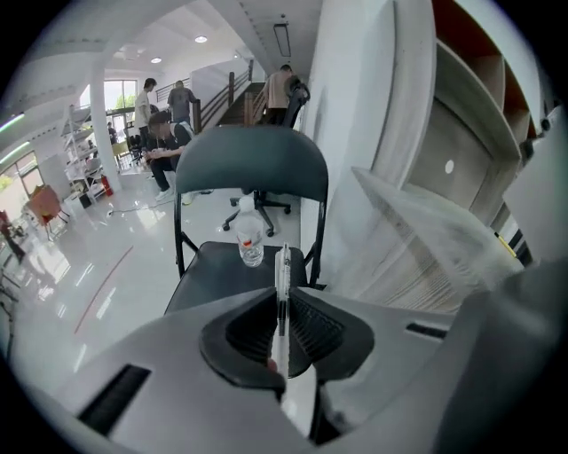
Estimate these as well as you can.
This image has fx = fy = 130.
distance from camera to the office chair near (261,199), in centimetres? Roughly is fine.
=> 117 cm
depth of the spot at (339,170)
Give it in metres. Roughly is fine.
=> 0.35 m
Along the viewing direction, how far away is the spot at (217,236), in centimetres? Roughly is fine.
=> 106 cm
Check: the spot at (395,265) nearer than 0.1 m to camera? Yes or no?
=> no
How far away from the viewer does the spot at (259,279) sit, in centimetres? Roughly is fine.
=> 38 cm
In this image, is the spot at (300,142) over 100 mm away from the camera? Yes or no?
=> yes
